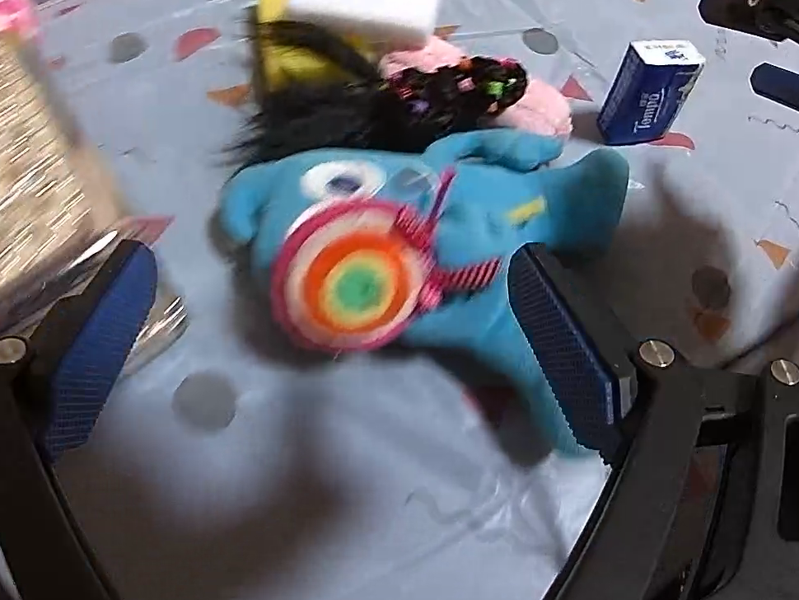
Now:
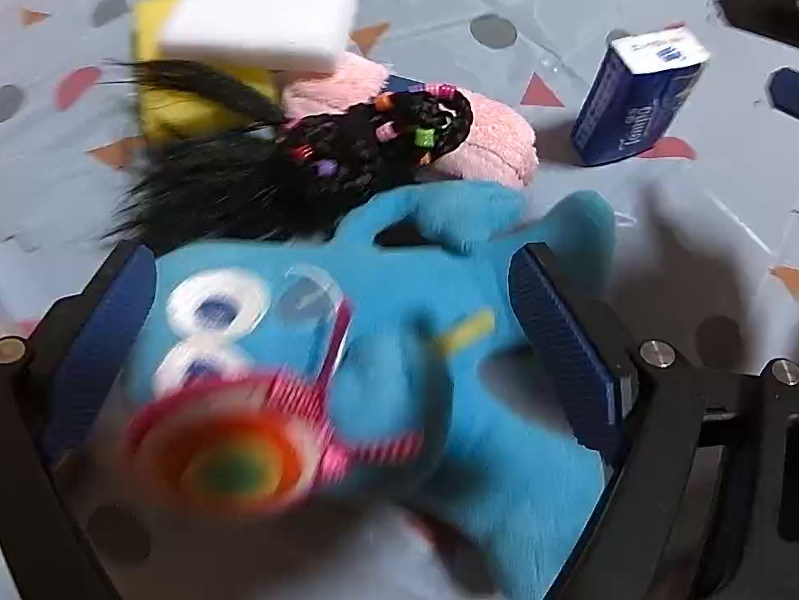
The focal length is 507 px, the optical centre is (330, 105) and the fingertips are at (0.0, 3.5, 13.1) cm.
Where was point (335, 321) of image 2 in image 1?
[434, 193]
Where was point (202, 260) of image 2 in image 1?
[329, 154]
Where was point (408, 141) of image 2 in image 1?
[481, 92]
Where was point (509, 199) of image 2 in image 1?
[551, 142]
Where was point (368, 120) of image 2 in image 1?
[452, 77]
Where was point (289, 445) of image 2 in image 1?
[403, 267]
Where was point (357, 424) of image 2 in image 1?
[452, 256]
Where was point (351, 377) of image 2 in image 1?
[448, 225]
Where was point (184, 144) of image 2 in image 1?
[298, 88]
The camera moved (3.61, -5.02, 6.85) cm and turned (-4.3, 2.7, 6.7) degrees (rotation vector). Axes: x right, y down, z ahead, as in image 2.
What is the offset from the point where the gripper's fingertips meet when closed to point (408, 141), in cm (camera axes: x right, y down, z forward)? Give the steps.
Match in image 1: (481, 92)
Lens distortion: small
Without the rotation = (481, 92) rotated by (4.3, -2.7, -6.7) degrees = (451, 38)
Parallax in y = 38 - 141 = -103 px
Pixels from centre = 38 - 105 = -67 px
Depth = (focal length * move down - pixels from centre * move ahead) / parallax = (507 * (-5.02) - (-67) * 6.85) / (-103) = (-2545.14 - (-458.95)) / (-103) = -2086.19 / (-103) = 20.3 cm
Right of the camera = (x - centre x) * depth / focal length = (408 - 330) * 20.3 / 507 = 3.1 cm
Down from the camera = (y - centre y) * depth / focal length = (141 - 105) * 20.3 / 507 = 1.4 cm
From the fingertips = (right, down, depth) - fingertips = (3.1, 1.4, 20.3) - (0.0, 3.5, 13.1) = (3.1, -2.1, 7.2) cm
Is that point where the fingertips would close? no
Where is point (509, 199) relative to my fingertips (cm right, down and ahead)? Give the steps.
Match in image 1: (551, 142)
Lens distortion: small
Without the rotation = (551, 142) rotated by (4.3, -2.7, -6.7) degrees = (524, 80)
Parallax in y = 80 - 199 = -119 px
Pixels from centre = 80 - 105 = -25 px
Depth = (focal length * move down - pixels from centre * move ahead) / parallax = (507 * (-5.02) - (-25) * 6.85) / (-119) = (-2545.14 - (-171.25)) / (-119) = -2373.89 / (-119) = 19.9 cm
Right of the camera ~ 7.5 cm
Down from the camera ~ 3.9 cm
From the fingertips = (right, down, depth) - fingertips = (7.5, 3.9, 19.9) - (0.0, 3.5, 13.1) = (7.5, 0.4, 6.8) cm
Is that point where the fingertips would close? no
